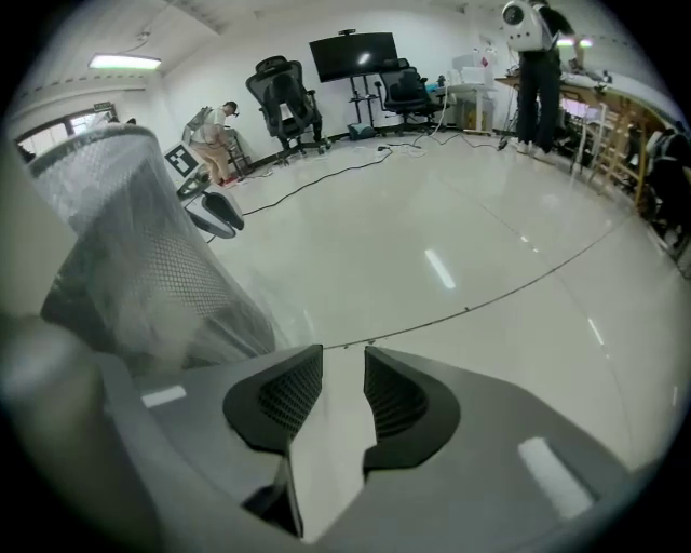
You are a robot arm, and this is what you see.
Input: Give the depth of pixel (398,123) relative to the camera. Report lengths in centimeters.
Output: around 221.2 centimeters
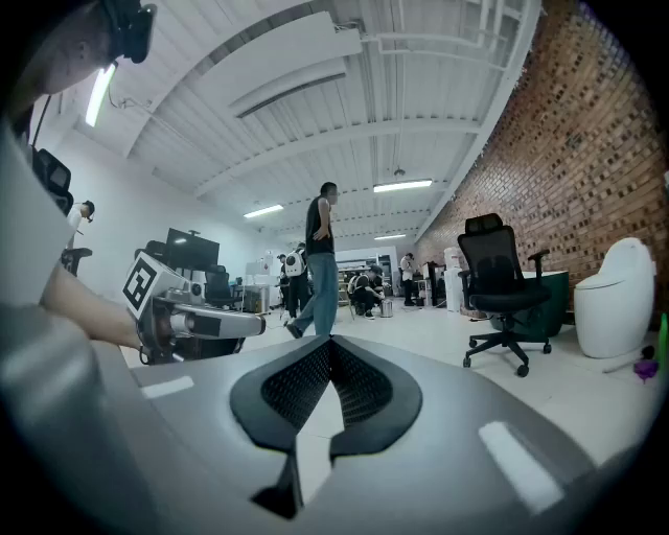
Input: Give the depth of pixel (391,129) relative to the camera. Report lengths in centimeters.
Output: around 178.2 centimeters
